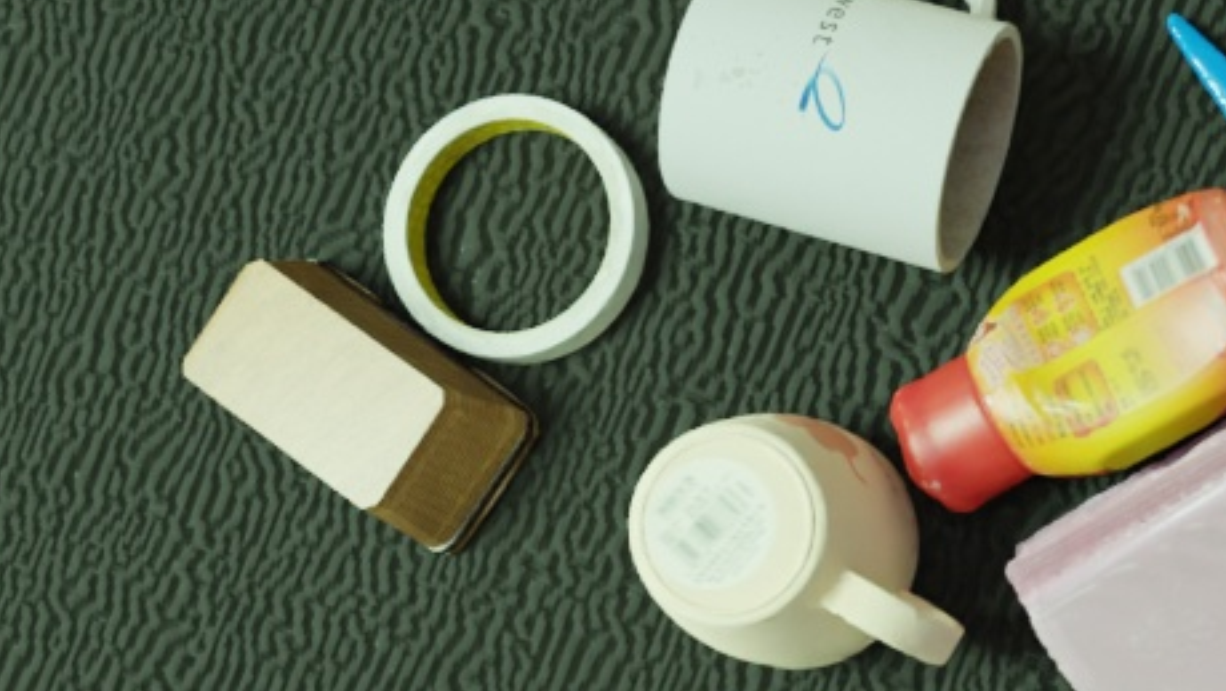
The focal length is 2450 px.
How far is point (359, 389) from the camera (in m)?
0.828
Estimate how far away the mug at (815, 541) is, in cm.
79.3
